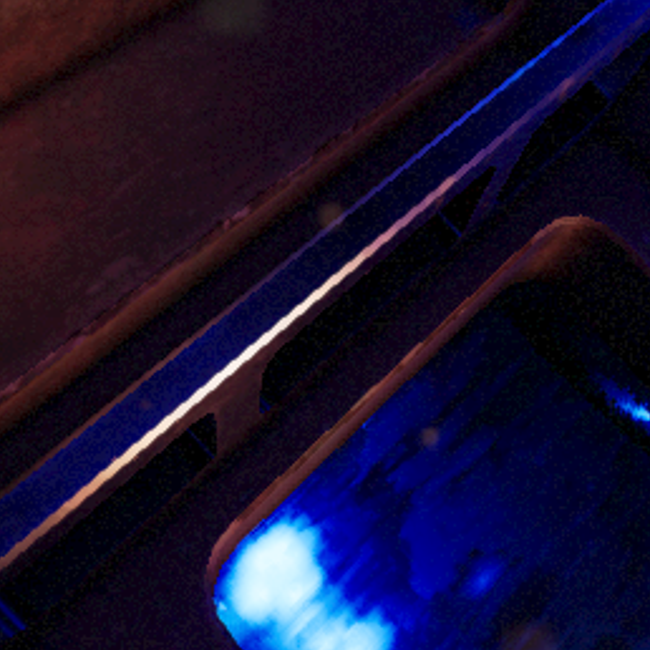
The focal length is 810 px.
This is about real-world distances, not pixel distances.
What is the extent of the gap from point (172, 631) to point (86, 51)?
0.92 metres

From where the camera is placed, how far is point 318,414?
133cm

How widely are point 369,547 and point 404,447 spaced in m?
0.21

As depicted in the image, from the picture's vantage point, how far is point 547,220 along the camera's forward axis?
60.2 inches

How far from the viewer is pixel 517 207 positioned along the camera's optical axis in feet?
5.00

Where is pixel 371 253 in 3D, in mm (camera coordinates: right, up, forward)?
(62, 88, 1007)

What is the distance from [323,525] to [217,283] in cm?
52

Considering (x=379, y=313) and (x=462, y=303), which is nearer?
(x=379, y=313)

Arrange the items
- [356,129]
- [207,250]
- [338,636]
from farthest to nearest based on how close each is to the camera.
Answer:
[338,636] → [356,129] → [207,250]

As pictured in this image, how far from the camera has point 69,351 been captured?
1.18m

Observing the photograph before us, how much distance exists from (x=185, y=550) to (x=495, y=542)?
2.24ft

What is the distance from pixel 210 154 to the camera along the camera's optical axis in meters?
1.32

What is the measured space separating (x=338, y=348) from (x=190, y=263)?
268mm

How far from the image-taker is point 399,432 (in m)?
1.64

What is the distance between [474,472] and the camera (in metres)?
1.64

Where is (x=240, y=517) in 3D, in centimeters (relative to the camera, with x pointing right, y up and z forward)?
(-13, -30, 127)

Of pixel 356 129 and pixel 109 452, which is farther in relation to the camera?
pixel 356 129

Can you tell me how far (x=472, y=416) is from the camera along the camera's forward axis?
168 cm

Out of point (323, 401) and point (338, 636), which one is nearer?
point (323, 401)

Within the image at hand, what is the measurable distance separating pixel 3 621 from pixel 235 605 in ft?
1.62

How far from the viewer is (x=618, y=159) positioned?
5.27 ft

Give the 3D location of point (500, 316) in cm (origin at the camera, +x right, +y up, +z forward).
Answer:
(39, 2, 176)

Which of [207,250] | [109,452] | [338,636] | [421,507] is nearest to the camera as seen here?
[109,452]
